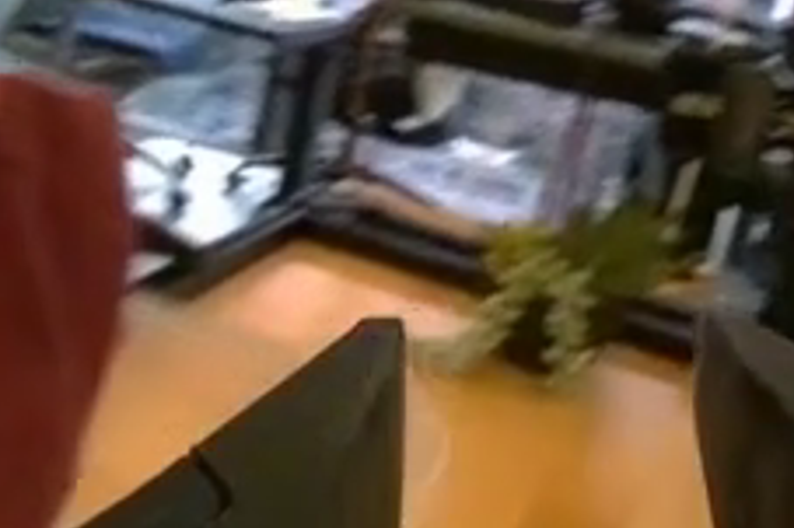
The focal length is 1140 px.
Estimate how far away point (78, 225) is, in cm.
29.6
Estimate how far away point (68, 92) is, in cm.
29.5
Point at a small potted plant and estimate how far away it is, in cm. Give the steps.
Position in the image: (578, 267)
Edge pixels: (476, 315), (670, 271)
Apparent size = sqrt((670 - 476)^2 + (315 - 271)^2) = 199 px
Physical size ≈ 12.5 cm
Distance = focal length * physical size / apparent size = 1140 * 12.5 / 199 = 71.6 cm
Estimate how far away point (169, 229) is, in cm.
71.3
